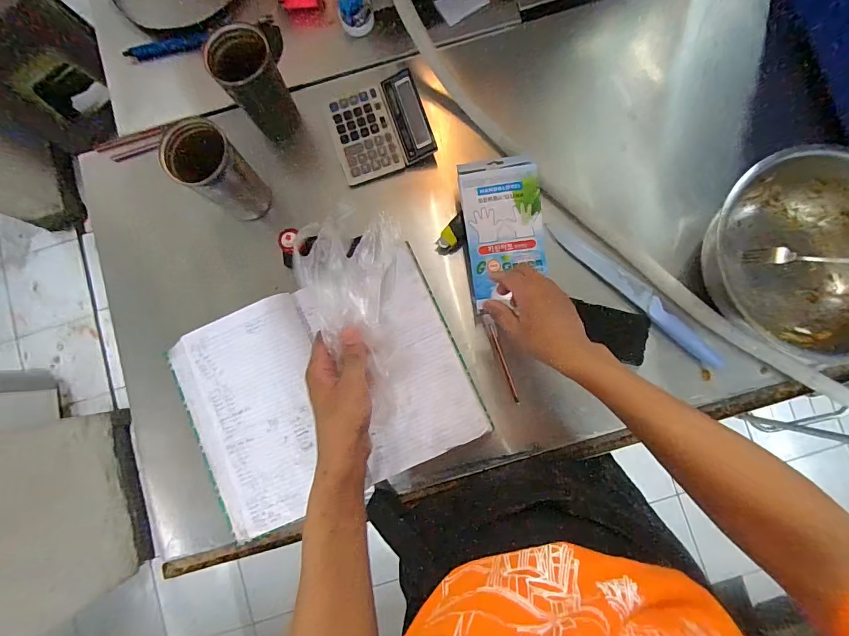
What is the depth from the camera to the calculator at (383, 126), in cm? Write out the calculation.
Edge pixels: (335, 146), (426, 113)
True span parallel to the image plane ~ 15.1 cm
Apparent span = sqrt((426 - 335)**2 + (146 - 113)**2) = 97 px
Focal length ~ 420 px
Distance from the camera = focal length * true span / apparent span = 420 * 15.1 / 97 = 65.4 cm
